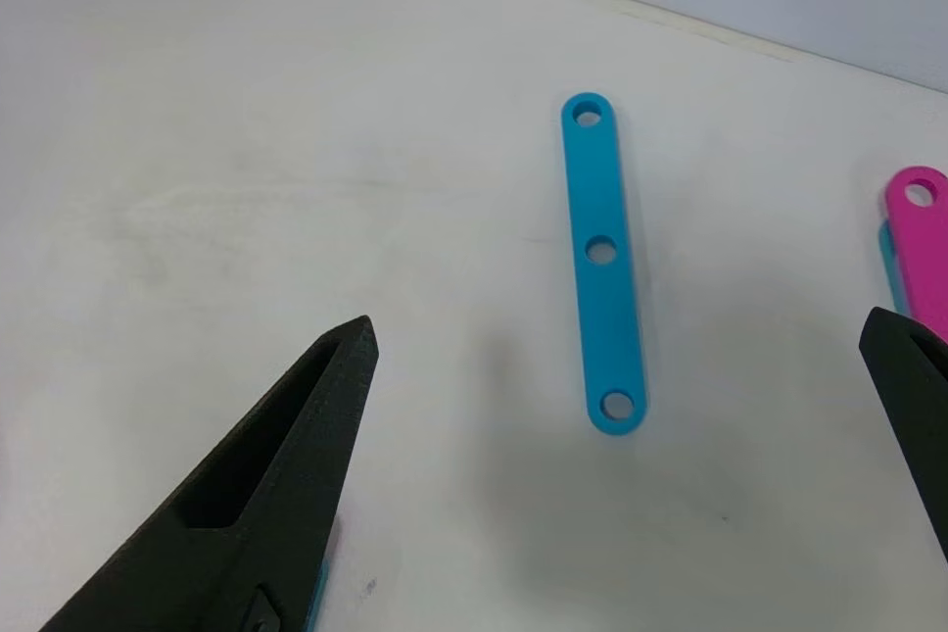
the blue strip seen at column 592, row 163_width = 1.7 centimeters
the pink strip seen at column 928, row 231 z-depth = 19.1 centimeters
